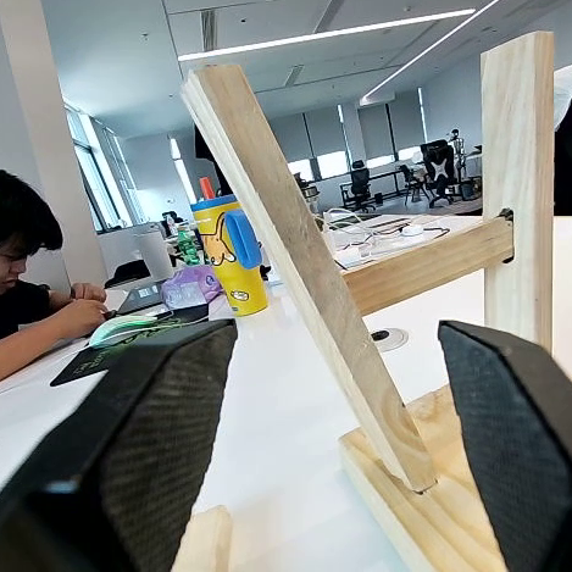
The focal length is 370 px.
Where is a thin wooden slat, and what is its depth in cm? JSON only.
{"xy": [386, 282], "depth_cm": 18.5}
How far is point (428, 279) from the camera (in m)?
0.195
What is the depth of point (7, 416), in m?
0.484
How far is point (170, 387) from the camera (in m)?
0.068
